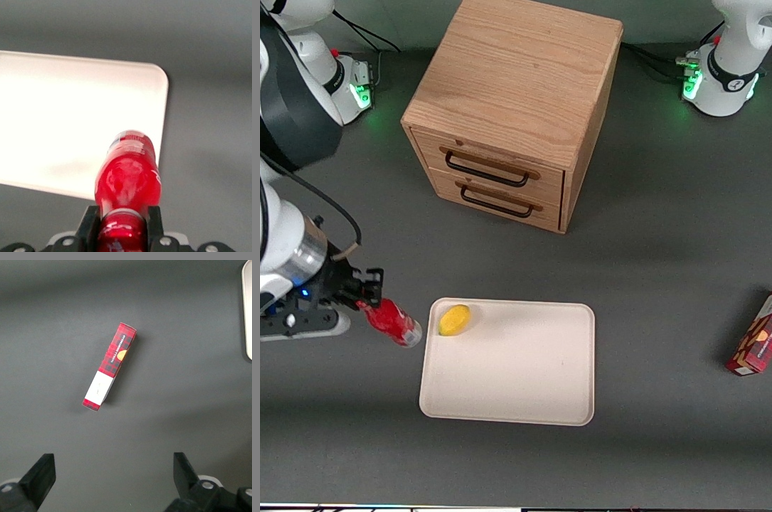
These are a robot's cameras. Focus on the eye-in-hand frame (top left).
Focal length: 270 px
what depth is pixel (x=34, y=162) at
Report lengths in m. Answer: Approximately 0.545 m.
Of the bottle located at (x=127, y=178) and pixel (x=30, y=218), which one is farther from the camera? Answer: Pixel (x=30, y=218) is the farther one.
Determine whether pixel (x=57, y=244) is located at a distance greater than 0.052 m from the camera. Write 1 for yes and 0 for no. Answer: 1
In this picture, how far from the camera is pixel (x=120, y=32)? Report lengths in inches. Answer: Roughly 19.9 in.
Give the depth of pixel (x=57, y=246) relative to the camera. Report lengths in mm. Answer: Close to 107 mm.
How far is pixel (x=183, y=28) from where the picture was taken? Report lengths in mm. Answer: 485 mm or so.
